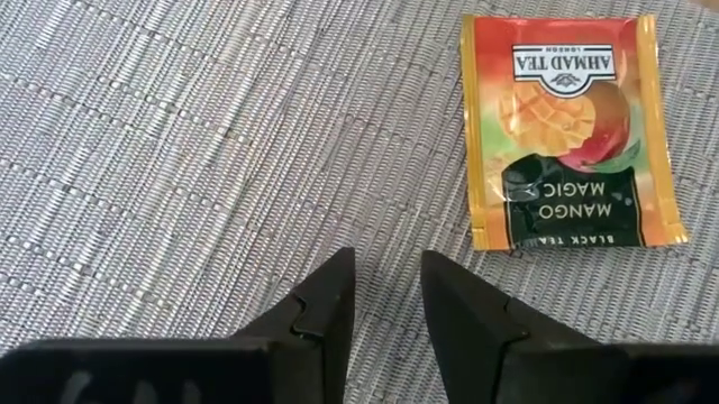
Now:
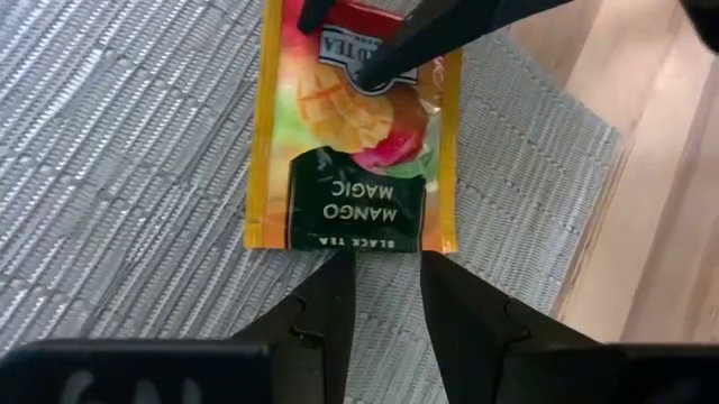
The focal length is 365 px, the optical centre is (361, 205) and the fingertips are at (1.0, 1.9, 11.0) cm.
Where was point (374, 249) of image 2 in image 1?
[594, 245]
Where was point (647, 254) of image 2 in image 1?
out of view
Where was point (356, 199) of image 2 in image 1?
[568, 198]
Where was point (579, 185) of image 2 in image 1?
out of view
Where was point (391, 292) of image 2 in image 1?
[610, 290]
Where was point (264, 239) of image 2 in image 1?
[490, 242]
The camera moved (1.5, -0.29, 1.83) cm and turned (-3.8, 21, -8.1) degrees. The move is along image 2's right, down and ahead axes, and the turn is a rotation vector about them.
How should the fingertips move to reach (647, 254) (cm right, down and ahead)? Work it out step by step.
In image 1: out of view, so can't triangulate
Depth ≈ 17.6 cm
Right of the camera ≈ 14.0 cm
Down from the camera ≈ 2.4 cm
Offset = (right, down, depth) - fingertips = (14.0, 2.4, 17.6) - (1.0, 1.9, 11.0) = (13.0, 0.5, 6.6) cm
If I closed now, would that point be between the fingertips? no
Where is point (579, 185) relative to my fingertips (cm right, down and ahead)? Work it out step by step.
In image 1: out of view, so can't triangulate
Depth ≈ 15.5 cm
Right of the camera = (x - centre x) * depth / focal length = (579 - 361) * 15.5 / 365 = 9.3 cm
Down from the camera = (y - centre y) * depth / focal length = (185 - 205) * 15.5 / 365 = -0.8 cm
Offset = (right, down, depth) - fingertips = (9.3, -0.8, 15.5) - (1.0, 1.9, 11.0) = (8.3, -2.7, 4.5) cm
If I closed now, would that point be between the fingertips? no
